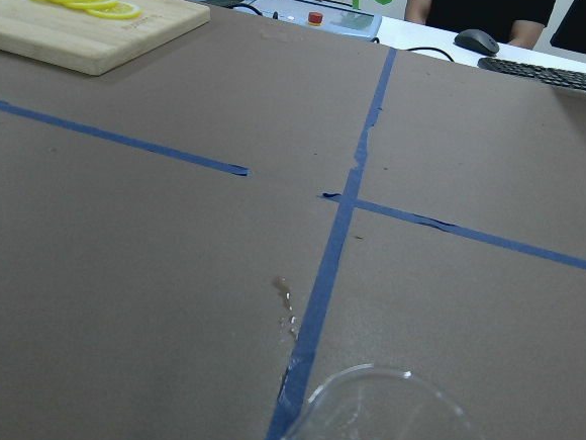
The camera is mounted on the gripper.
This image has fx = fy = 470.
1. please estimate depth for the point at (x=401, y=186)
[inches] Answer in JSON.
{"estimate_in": 13.5}
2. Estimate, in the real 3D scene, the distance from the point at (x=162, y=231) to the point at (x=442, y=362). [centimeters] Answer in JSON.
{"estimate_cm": 16.1}
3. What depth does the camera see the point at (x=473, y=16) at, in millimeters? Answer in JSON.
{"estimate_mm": 1492}
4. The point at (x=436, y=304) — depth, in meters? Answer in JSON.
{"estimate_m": 0.249}
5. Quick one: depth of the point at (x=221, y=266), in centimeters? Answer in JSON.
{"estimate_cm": 24.6}
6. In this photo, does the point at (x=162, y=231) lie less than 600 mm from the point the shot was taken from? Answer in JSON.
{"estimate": true}
